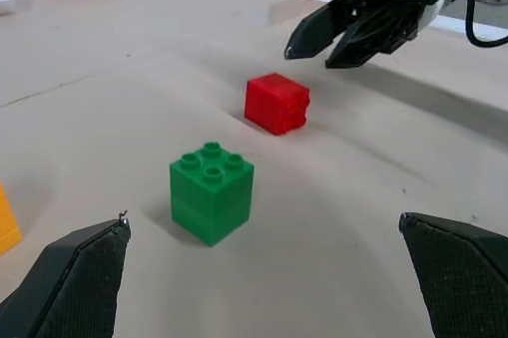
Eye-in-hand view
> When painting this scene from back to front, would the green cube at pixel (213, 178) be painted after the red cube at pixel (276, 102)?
Yes.
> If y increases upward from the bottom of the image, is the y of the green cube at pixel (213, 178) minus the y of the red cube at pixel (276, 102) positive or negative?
Negative.
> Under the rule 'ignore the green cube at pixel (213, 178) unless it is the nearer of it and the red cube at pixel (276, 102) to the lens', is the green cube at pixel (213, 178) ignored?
No.
